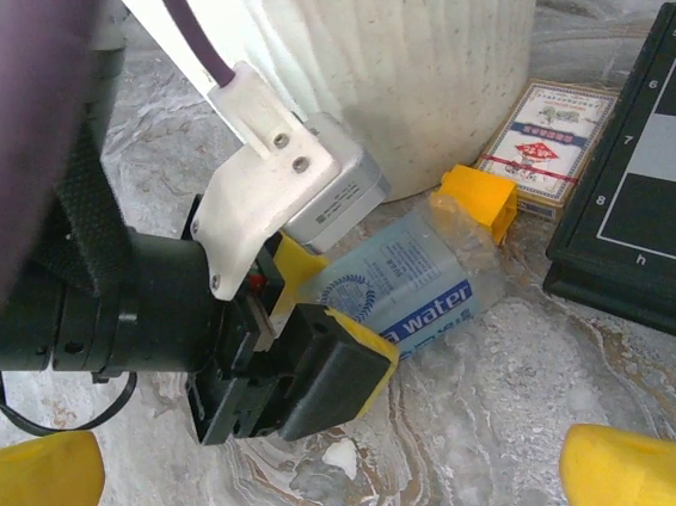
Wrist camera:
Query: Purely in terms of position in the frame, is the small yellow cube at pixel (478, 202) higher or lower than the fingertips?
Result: higher
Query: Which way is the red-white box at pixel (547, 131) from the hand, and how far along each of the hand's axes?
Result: 13.4 cm right, 3.0 cm up, 22.4 cm forward
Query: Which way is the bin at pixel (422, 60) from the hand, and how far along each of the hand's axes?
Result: 4.2 cm right, 7.0 cm up, 16.2 cm forward
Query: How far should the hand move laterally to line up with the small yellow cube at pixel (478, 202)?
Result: 8.5 cm right
